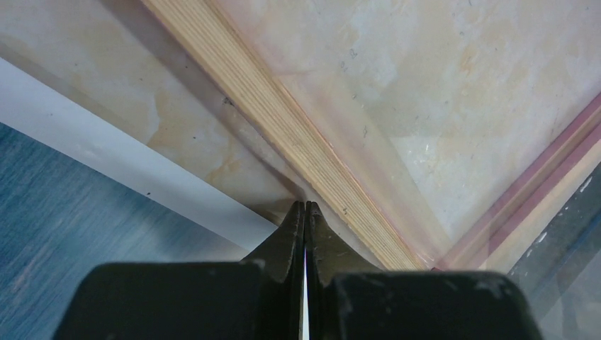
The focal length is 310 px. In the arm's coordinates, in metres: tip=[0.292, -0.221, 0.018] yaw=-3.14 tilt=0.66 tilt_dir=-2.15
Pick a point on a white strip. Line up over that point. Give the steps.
White strip: pixel (38, 111)
Spot straight below the gripper: (302, 206)
Error right in the image ~ -0.093 m
Error up in the image ~ 0.053 m
Image right, in the arm's axes = (cos(yaw), sin(yaw)) = (cos(-3.14), sin(-3.14)) = (-1.000, -0.002)
Image up, in the arm's axes = (-sin(yaw), cos(yaw)) = (0.002, -1.000)
Move = error right * image right + error up * image up = -0.093 * (-1.000, -0.002) + 0.053 * (0.002, -1.000) = (0.093, -0.053) m
Target = tip + move = (0.292, -0.221) + (0.093, -0.053) = (0.385, -0.274) m
Distance to move = sqrt(0.093**2 + (-0.053)**2) = 0.107 m
Lined up to begin with (within 0.02 m)? 0.107 >= 0.02, so no
